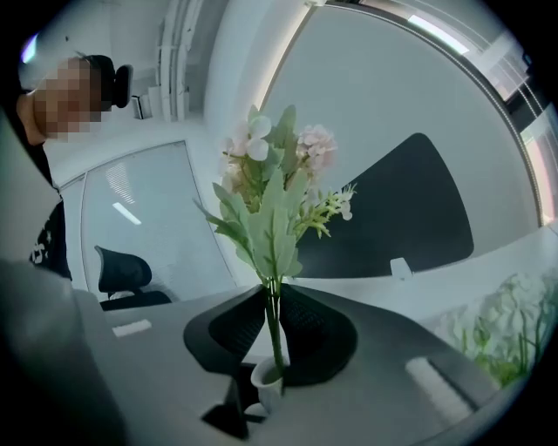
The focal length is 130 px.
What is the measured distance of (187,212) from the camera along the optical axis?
0.920 metres

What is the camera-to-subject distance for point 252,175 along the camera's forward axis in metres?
0.109

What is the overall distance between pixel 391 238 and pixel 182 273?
109.6 cm

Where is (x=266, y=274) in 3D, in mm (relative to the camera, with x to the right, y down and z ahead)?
(-8, 43, 99)

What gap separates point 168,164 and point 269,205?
142.6cm

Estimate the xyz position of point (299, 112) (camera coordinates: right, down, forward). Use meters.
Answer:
(0.097, -0.460, 0.468)

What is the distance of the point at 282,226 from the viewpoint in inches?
3.79

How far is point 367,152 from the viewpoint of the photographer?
0.335 m

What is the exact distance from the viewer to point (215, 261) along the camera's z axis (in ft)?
2.920

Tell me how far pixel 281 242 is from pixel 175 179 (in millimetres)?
1289

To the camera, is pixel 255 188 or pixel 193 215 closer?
pixel 255 188

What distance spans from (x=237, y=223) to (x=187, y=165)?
1.360 meters

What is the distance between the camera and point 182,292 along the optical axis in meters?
0.724

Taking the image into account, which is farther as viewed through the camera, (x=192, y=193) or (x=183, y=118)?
(x=183, y=118)

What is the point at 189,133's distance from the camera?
1154 millimetres

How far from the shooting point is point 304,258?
0.503 meters

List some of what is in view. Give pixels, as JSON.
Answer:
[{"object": "black office chair", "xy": [123, 273]}, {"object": "glass wall", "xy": [149, 219]}]

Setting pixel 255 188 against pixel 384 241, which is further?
pixel 384 241
